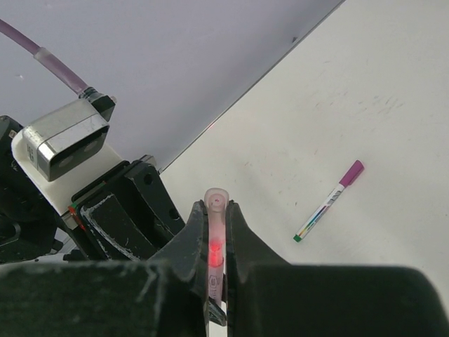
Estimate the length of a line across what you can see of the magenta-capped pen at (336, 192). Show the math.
Actual span ~ 13.8 cm
Edge pixels: (297, 241), (361, 163)
Span in the image = sqrt((361 - 297)**2 + (241 - 163)**2) = 101 px
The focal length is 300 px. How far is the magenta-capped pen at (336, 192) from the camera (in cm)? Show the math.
Distance = focal length * actual span / span in the image = 300 * 13.8 / 101 = 41.0 cm
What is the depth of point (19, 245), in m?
0.28
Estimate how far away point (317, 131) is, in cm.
49.0
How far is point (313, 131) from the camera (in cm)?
49.4
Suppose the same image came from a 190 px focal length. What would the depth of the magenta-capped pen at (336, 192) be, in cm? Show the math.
Distance = focal length * actual span / span in the image = 190 * 13.8 / 101 = 26.0 cm
